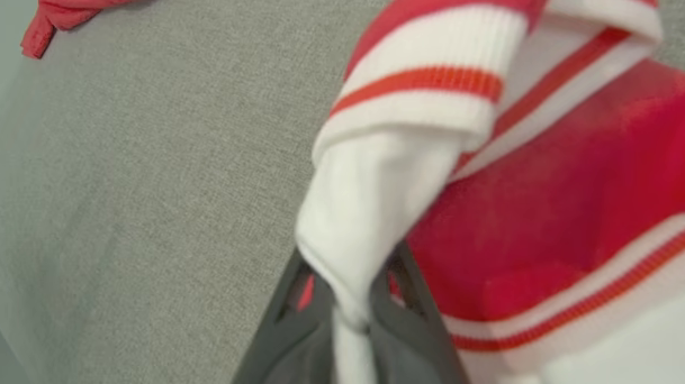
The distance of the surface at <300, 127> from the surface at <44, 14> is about 34.5 centimetres.
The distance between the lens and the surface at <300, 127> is 22.9 centimetres.
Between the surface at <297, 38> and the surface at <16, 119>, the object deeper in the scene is the surface at <16, 119>.
